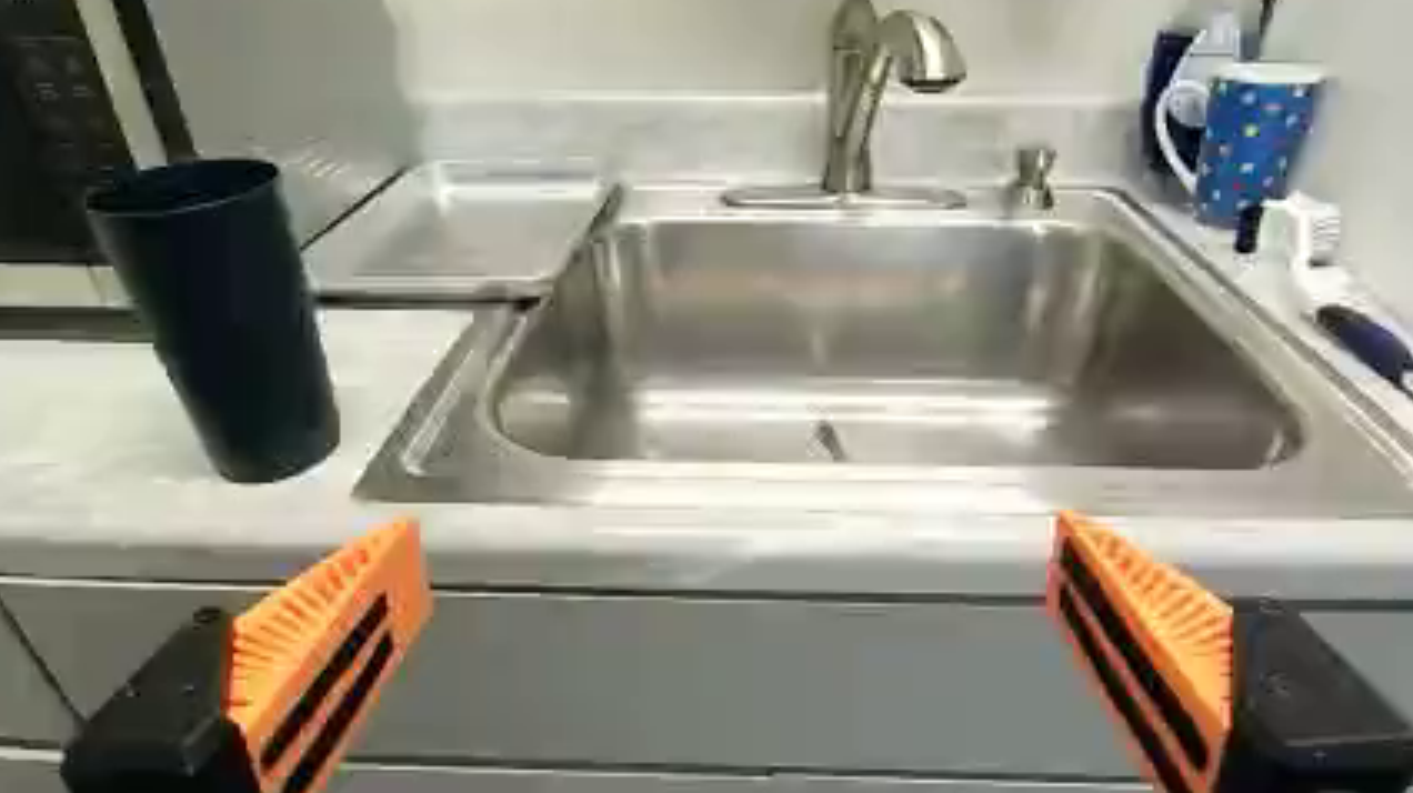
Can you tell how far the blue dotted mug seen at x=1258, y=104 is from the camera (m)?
Roughly 0.701 m from the viewpoint.
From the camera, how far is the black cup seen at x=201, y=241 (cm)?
About 38.4 cm.
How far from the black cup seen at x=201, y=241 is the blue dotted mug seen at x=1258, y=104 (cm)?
It's about 81.0 cm.
